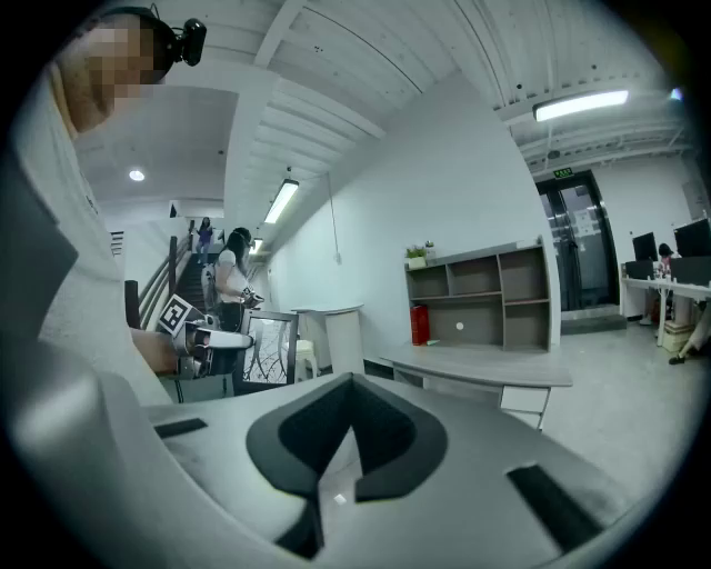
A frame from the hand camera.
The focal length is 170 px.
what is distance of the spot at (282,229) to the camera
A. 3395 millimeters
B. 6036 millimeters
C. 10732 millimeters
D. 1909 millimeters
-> A. 3395 millimeters
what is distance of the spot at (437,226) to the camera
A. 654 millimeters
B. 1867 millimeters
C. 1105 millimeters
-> C. 1105 millimeters
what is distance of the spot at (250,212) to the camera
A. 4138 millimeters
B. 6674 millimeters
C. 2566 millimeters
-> C. 2566 millimeters
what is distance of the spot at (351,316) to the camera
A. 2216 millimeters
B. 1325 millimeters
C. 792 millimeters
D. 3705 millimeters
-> B. 1325 millimeters
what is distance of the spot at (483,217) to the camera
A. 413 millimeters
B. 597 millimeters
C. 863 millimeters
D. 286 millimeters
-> C. 863 millimeters
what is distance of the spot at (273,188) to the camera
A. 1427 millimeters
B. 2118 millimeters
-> B. 2118 millimeters
